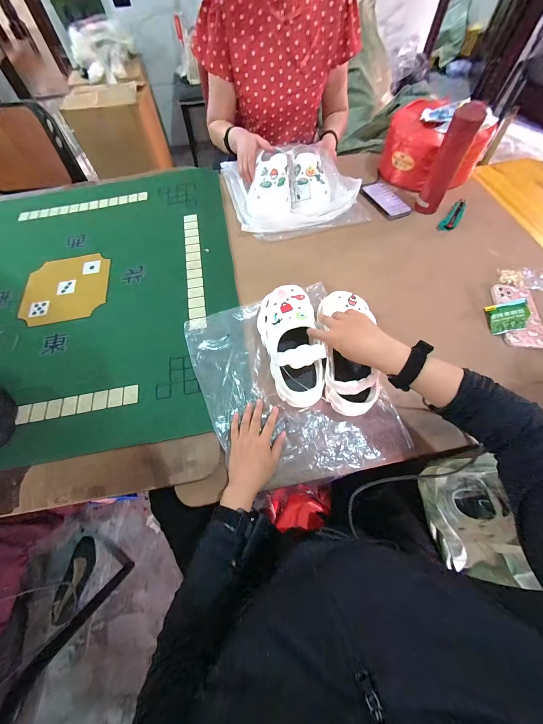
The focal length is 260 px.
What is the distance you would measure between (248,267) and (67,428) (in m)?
0.52

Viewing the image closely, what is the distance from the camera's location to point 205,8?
0.65 meters

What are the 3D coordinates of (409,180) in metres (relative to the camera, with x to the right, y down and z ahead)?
(0.407, -0.537, 0.774)

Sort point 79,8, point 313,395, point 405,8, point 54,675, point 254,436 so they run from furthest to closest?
point 405,8, point 79,8, point 54,675, point 313,395, point 254,436

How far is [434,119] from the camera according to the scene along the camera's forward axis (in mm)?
693

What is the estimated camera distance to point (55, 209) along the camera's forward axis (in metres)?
0.78

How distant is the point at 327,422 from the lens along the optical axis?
19.77 inches

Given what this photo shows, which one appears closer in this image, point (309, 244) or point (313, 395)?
point (313, 395)

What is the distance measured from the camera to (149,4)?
55.92 inches

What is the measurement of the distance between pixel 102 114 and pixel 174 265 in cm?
134.2

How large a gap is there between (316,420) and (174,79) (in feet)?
7.44

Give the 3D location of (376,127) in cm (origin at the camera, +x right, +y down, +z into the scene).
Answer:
(39.8, -88.8, 99.3)

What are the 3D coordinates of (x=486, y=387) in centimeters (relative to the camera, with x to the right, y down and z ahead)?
(27.5, 3.3, 33.4)

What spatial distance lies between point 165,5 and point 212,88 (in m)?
1.39

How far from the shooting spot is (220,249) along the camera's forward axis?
2.281 ft

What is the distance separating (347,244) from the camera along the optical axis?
69.3cm

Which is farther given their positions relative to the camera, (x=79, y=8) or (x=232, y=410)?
(x=79, y=8)

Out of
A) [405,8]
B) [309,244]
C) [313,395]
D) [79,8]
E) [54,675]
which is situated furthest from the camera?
[405,8]

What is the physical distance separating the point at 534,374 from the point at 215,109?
3.639 feet

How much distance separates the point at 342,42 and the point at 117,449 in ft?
3.81

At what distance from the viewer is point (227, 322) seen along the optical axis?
1.939 feet

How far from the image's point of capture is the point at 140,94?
4.433 ft

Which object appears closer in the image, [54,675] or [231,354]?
[231,354]
